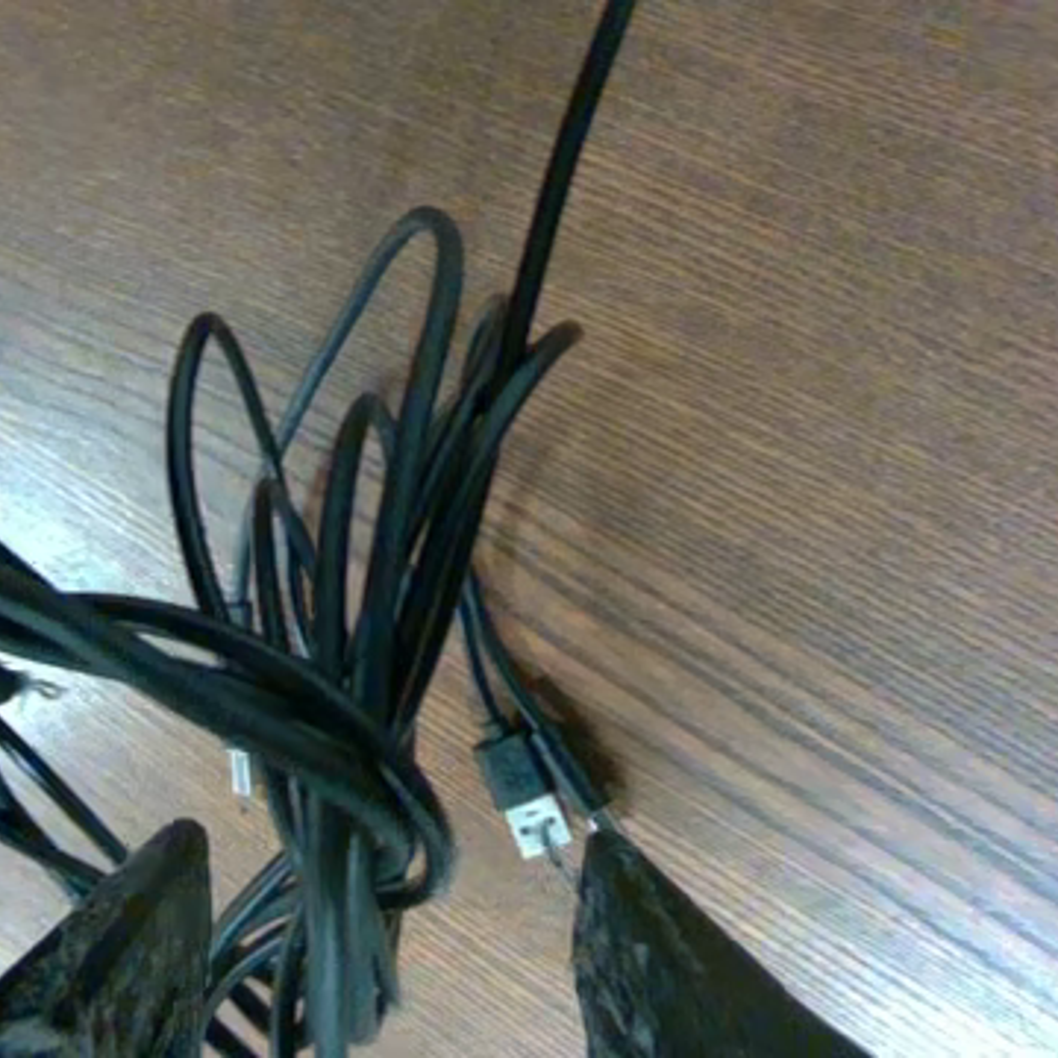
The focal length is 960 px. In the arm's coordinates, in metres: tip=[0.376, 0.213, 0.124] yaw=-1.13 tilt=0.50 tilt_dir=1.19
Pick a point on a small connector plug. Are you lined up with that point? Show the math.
Small connector plug: at (518, 794)
Spot straight below the gripper: (427, 841)
Gap right in the image ≈ -0.020 m (measured parallel to the ground, though from here the point appears right of the landing spot)
Gap up in the image ≈ -0.039 m (measured parallel to the ground, though from here the point appears above the landing spot)
Image right, in the arm's axes = (cos(yaw), sin(yaw)) = (cos(-1.13), sin(-1.13)) = (0.427, -0.904)
Image up, in the arm's axes = (-sin(yaw), cos(yaw)) = (0.904, 0.427)
Move = gap right × image right + gap up × image up = -0.020 × (0.427, -0.904) + (-0.039) × (0.904, 0.427) = (-0.044, 0.001) m
Goal = tip + move = (0.376, 0.213) + (-0.044, 0.001) = (0.332, 0.214) m
Distance to move = √((-0.044)² + 0.001²) = 0.044 m
Lined up (within 0.02 m)? 0.044 ≥ 0.02, so no
